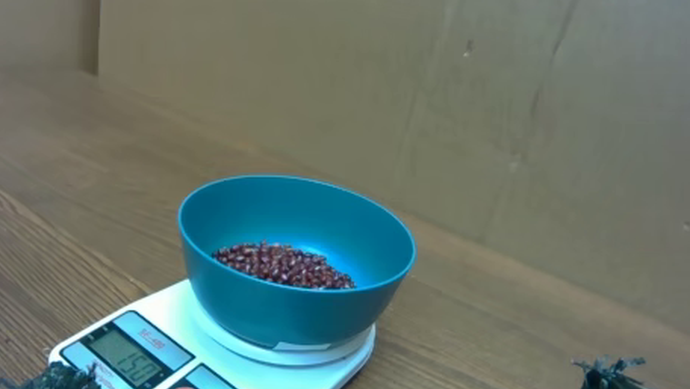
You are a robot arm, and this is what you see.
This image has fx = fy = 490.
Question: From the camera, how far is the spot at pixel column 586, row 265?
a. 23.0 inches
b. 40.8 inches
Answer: a

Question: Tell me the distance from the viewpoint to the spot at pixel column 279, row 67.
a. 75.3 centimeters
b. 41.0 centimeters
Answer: a

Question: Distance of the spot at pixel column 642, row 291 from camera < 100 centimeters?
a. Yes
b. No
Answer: a

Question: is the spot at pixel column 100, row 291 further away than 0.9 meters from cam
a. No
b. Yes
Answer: a

